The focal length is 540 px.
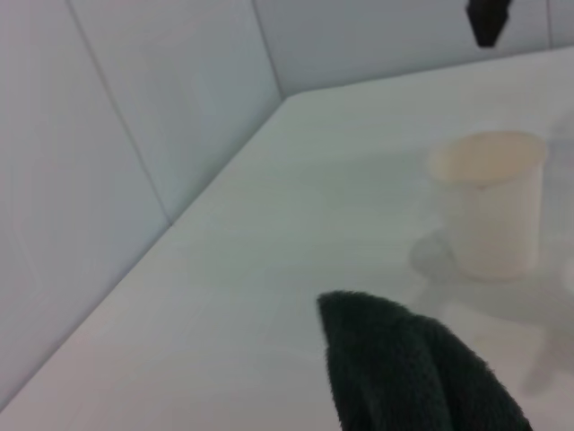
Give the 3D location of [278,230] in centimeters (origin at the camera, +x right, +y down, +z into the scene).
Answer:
(-0.2, 1.2, 50.5)

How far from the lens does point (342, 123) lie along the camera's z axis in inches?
27.61

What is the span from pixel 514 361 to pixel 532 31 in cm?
56.2

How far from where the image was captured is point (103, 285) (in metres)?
0.486

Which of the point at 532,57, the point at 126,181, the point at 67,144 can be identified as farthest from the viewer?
the point at 532,57

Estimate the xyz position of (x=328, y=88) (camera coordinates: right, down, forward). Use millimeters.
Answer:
(74, -200, 845)

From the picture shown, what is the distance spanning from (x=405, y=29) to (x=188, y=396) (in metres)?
0.605

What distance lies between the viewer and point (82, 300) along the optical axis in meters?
0.464

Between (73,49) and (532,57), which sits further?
(532,57)

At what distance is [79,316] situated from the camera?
0.460 meters

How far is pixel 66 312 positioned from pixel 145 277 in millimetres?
72

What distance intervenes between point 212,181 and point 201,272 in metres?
0.191

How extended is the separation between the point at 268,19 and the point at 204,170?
293 millimetres

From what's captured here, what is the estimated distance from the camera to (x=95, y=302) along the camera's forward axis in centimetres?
47.6

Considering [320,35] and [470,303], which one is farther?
[320,35]

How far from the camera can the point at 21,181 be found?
41.9 cm

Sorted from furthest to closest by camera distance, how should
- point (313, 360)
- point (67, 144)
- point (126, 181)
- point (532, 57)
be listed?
point (532, 57) → point (126, 181) → point (67, 144) → point (313, 360)

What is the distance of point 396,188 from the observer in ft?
1.696

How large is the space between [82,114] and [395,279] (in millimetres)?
300

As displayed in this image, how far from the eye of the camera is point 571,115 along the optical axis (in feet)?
1.819

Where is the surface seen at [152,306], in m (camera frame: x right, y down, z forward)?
(-0.106, 0.073, 0.449)

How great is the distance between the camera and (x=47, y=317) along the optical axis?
432mm
